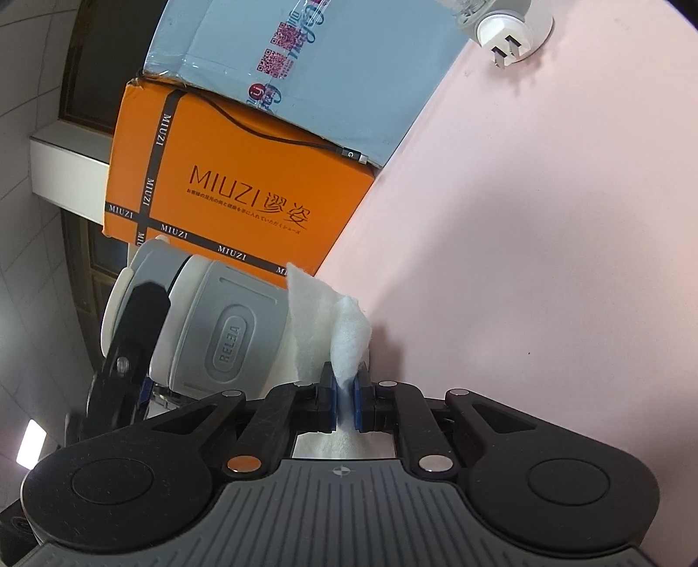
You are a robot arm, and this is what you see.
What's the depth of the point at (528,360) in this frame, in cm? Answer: 9.7
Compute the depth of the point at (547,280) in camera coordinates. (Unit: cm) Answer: 10.0
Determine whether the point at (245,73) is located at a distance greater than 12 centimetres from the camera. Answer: yes
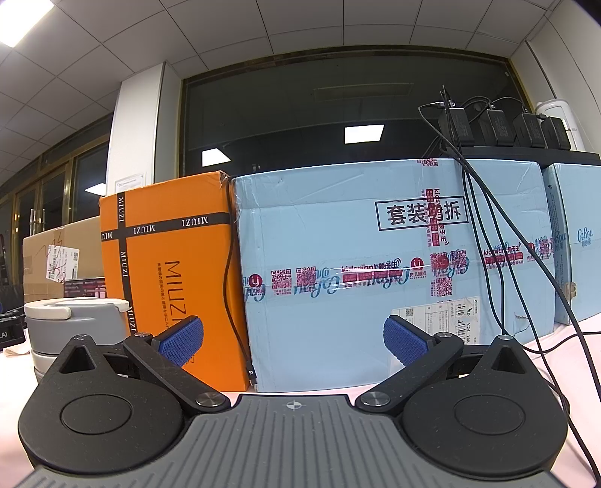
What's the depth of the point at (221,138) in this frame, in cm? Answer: 311.2
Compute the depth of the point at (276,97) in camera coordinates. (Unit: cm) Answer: 267.0
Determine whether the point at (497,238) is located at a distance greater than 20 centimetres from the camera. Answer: yes
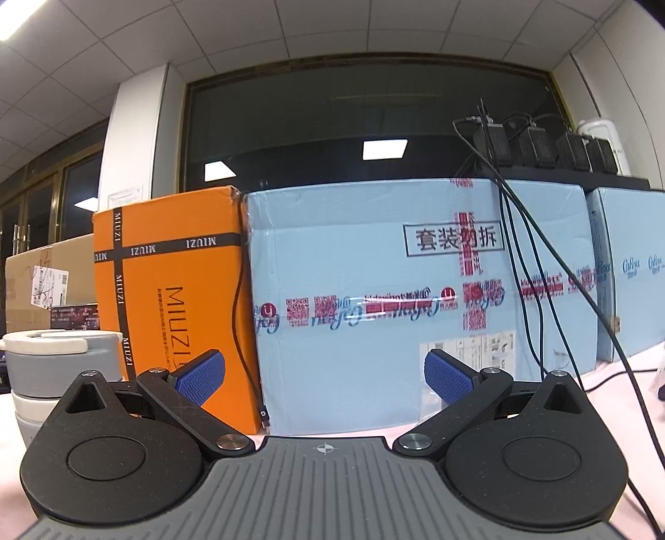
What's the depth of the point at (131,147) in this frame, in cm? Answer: 174.9
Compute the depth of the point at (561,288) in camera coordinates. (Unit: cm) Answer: 33.1
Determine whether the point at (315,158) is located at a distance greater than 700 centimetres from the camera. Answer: no
